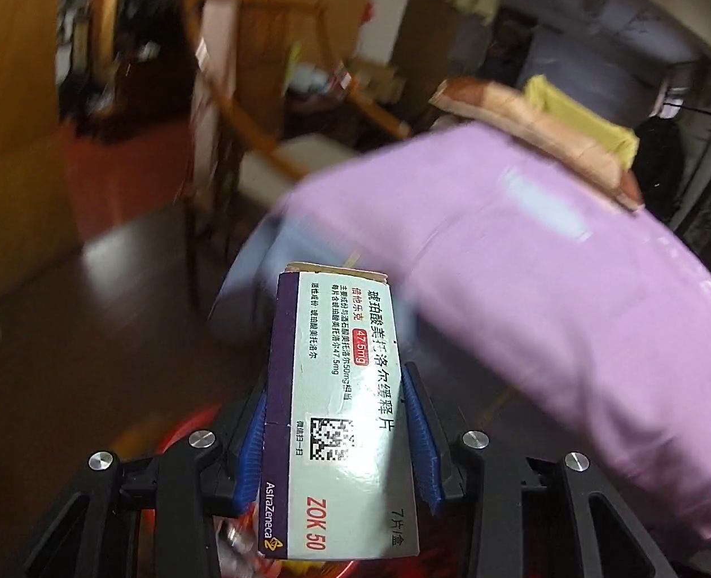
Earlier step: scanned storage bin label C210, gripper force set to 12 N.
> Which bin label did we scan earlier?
Bin label C210
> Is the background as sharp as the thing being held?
No, the background is blurred while the held item is fairly sharp.
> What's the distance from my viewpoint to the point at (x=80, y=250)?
It's 112.3 cm away.
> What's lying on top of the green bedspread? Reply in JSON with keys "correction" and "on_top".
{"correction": "the bedspread is pinkish purple, not green", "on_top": "an orange-brown pillow and a yellow item"}
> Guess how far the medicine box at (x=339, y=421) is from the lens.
Depth: 9.6 cm.
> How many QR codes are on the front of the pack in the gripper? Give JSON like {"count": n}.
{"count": 1}
